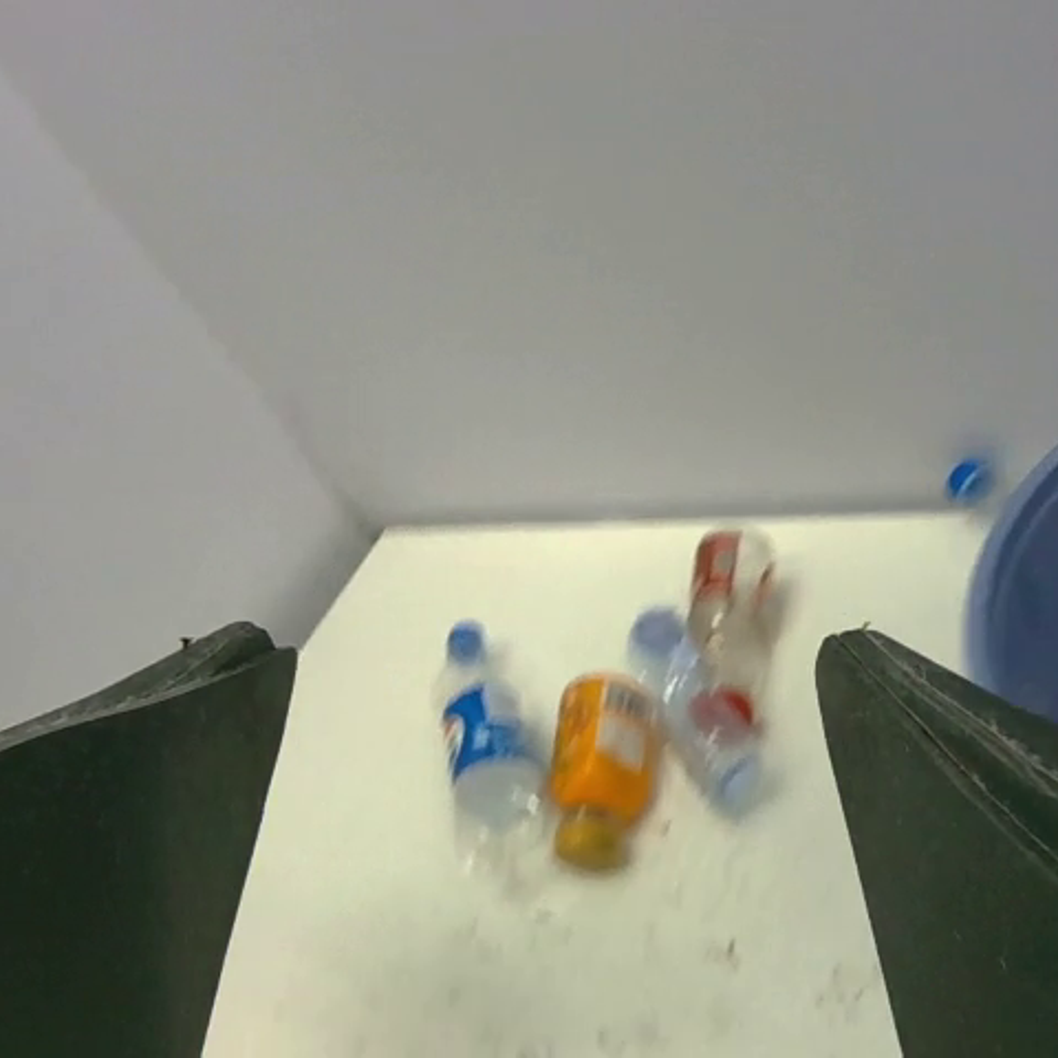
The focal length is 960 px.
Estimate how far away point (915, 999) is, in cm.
11.0
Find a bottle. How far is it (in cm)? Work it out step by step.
Pixel: (697, 706)
Opposite edges: (663, 730), (732, 690)
Size in the image = √((732 − 663)² + (730 − 690)²) = 80 px
Physical size ≈ 5.3 cm
Distance = focal length × physical size / size in the image = 960 × 5.3 / 80 = 63.6 cm
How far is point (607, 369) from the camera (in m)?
0.74
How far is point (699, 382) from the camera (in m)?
0.72
